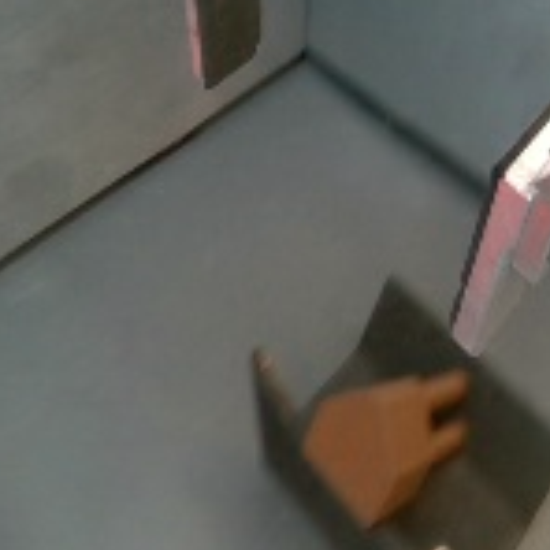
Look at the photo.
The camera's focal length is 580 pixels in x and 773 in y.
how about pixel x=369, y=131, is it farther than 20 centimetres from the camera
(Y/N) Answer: Y
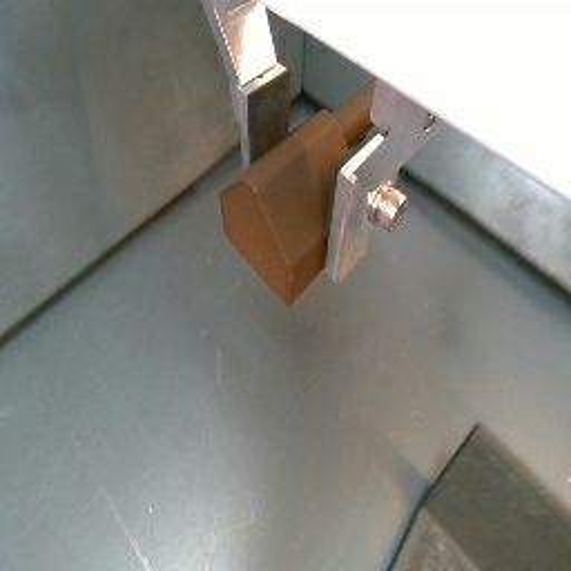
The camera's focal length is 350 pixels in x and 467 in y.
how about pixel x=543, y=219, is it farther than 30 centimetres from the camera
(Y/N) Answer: N
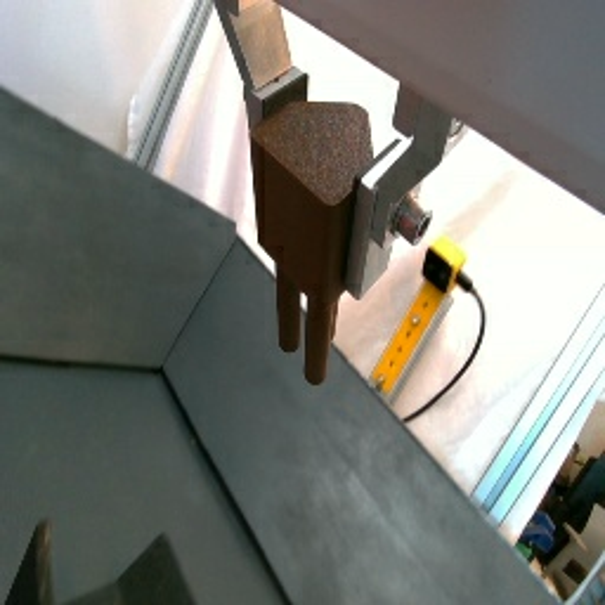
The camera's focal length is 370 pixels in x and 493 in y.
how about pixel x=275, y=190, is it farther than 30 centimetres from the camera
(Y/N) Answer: N
